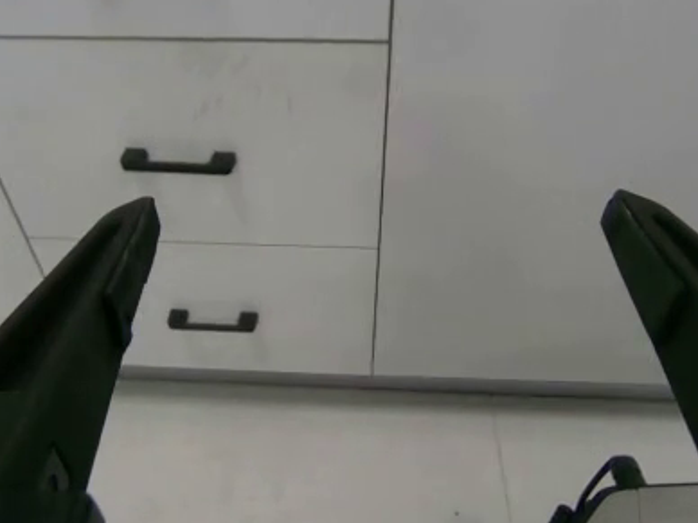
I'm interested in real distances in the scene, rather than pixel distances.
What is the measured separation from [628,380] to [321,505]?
1.318 feet

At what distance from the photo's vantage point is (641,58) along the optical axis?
44.7 centimetres

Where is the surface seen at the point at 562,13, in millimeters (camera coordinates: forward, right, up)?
(426, 155, 180)

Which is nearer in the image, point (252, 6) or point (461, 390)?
point (252, 6)

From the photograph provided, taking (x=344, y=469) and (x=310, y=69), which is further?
(x=344, y=469)

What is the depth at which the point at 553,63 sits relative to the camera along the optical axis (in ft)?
1.49

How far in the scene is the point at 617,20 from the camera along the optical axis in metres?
0.43

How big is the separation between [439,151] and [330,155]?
95 millimetres

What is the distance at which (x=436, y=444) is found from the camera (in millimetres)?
774

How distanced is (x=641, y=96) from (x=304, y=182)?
288 millimetres

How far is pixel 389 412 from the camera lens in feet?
2.63

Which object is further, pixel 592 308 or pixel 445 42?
pixel 592 308

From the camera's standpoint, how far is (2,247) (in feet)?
2.05

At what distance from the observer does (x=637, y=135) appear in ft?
1.61

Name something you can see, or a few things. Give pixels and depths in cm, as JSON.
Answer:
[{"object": "drawers", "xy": [182, 162], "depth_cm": 53.4}]

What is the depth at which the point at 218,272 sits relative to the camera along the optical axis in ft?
2.05

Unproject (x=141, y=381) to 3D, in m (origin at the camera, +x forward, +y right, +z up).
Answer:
(0.833, -0.292, -0.170)

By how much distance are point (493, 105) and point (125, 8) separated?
0.30 m
